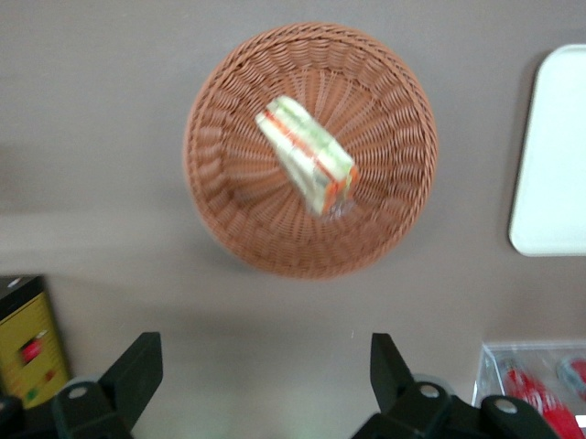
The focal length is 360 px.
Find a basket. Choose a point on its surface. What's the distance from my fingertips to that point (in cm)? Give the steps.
Where the fingertips would meet: at (269, 337), depth ≈ 16.3 cm
Basket: at (220, 183), depth ≈ 44.8 cm
Ahead = object depth - fingertip depth = 44.8 - 16.3 = 28.5 cm
Right of the fingertips ≈ -8.3 cm
Down from the fingertips ≈ -10.4 cm
Total distance = √(ahead² + right² + down²) = √(28.5² + (-8.3)² + (-10.4)²) = 31.5 cm
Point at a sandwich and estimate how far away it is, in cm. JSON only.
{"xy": [308, 168], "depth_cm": 34.8}
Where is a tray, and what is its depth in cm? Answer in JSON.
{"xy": [549, 165], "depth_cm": 46.3}
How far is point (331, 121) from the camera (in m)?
0.44
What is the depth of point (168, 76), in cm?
43.1
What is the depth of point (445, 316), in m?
0.53
